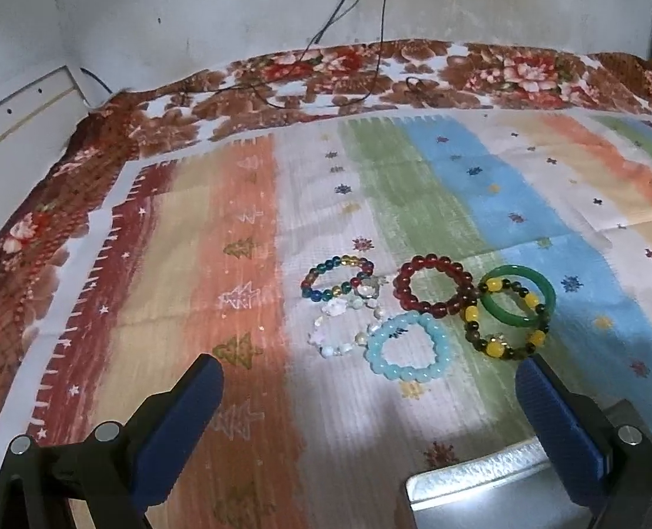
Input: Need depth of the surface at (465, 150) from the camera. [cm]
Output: 52.5
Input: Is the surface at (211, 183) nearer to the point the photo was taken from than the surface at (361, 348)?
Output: No.
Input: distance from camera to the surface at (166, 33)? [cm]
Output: 84.4
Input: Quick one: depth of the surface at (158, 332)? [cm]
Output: 31.6
